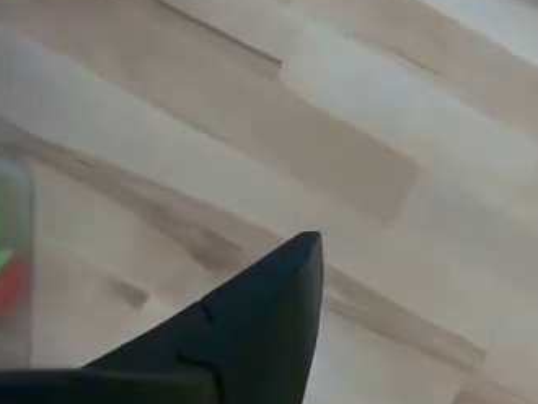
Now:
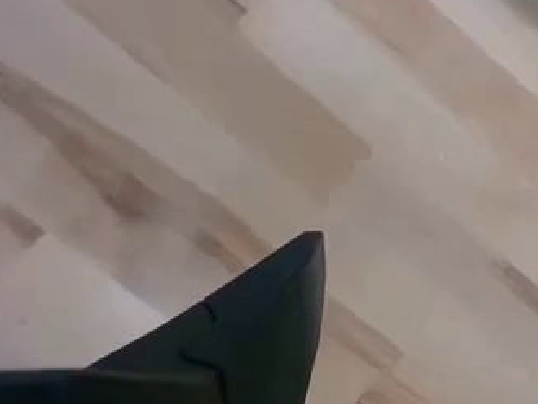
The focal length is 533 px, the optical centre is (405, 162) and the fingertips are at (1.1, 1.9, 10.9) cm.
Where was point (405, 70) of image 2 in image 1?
[437, 86]
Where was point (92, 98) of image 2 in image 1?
[167, 171]
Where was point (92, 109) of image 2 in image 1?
[168, 181]
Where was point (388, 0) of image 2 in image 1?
[409, 25]
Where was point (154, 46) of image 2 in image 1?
[210, 114]
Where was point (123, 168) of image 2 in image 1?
[202, 226]
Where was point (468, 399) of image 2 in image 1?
out of view
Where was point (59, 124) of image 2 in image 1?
[146, 200]
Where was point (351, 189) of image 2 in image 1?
[410, 207]
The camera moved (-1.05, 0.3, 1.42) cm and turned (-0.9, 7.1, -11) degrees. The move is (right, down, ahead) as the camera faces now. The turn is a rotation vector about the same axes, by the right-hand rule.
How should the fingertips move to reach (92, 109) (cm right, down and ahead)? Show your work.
Match in image 1: (168, 181)
Lens distortion: small
Without the rotation = (168, 181) rotated by (0.9, -7.1, 11) degrees = (86, 118)
Shift in y = 118 − 109 = 9 px, too small to triangulate
Depth by eye ≈ 25.6 cm
Right of the camera ≈ -15.2 cm
Down from the camera ≈ -2.5 cm
Offset = (right, down, depth) − fingertips = (-15.2, -2.5, 25.6) − (1.1, 1.9, 10.9) = (-16.3, -4.4, 14.7) cm
Is that point where the fingertips would close? no
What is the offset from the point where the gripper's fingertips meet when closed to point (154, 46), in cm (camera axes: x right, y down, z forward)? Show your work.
Match in image 1: (210, 114)
Lens distortion: small
Without the rotation = (210, 114) rotated by (0.9, -7.1, 11) degrees = (146, 58)
Shift in y = 58 − 46 = 12 px
Pixels from centre = 58 − 162 = -104 px
Depth = (focal length × move down − pixels from centre × move ahead) / shift = (533 × 0.3 − (-104) × 1.42) / 12 = (159.9 − (-147.68)) / 12 = 307.58 / 12 = 25.6 cm
Right of the camera = (x − centre x) × depth / focal length = (154 − 405) × 25.6 / 533 = -12.1 cm
Down from the camera = (y − centre y) × depth / focal length = (46 − 162) × 25.6 / 533 = -5.6 cm
Offset = (right, down, depth) − fingertips = (-12.1, -5.6, 25.6) − (1.1, 1.9, 10.9) = (-13.2, -7.5, 14.7) cm
Is that point where the fingertips would close? no
